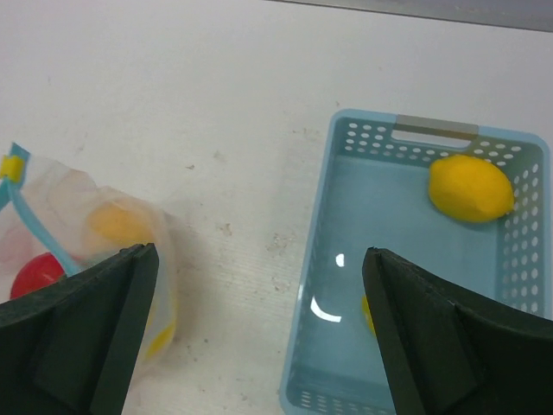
Scanning the image from left to right, would you reach the lemon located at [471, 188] after or before the gripper? after
From the camera's view, to sweep the lemon away from the gripper, do you sweep to the left? no
